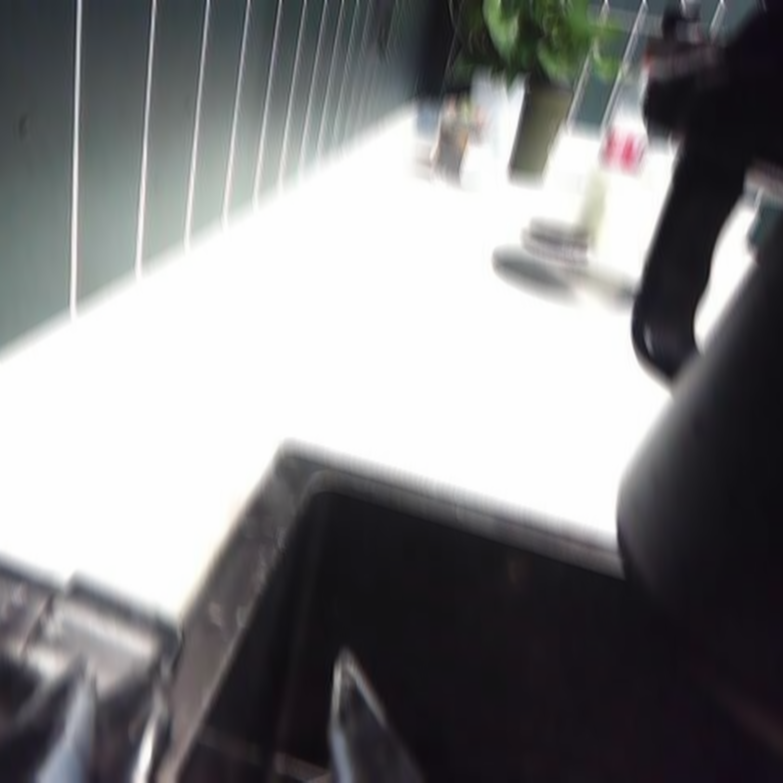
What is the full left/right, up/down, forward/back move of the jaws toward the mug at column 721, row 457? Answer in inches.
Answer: Right 3.3 in, up 0.3 in and forward 1.7 in
